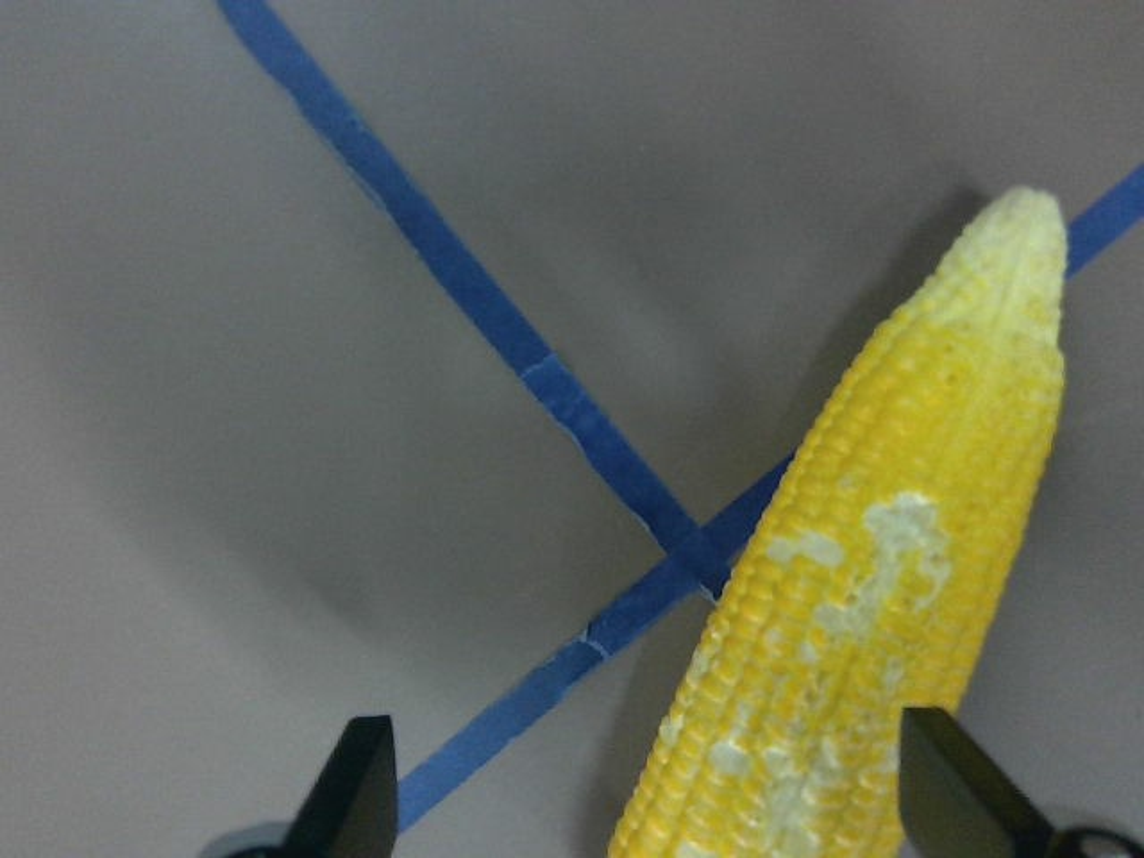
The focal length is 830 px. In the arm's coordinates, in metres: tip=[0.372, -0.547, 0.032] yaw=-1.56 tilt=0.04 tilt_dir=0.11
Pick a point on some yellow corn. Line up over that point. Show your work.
Yellow corn: pixel (851, 617)
Going straight down, the gripper lands at: (630, 666)
Gap right in the image ≈ 0.039 m
Gap up in the image ≈ 0.023 m
Image right, in the arm's axes = (cos(yaw), sin(yaw)) = (cos(-1.56), sin(-1.56)) = (0.011, -1.000)
Image up, in the arm's axes = (-sin(yaw), cos(yaw)) = (1.000, 0.011)
Move = gap right × image right + gap up × image up = 0.039 × (0.011, -1.000) + 0.023 × (1.000, 0.011) = (0.023, -0.039) m
Target = tip + move = (0.372, -0.547) + (0.023, -0.039) = (0.395, -0.586) m
Distance to move = √(0.023² + (-0.039)²) = 0.045 m
Lined up already (within 0.02 m)? 0.045 ≥ 0.02, so no
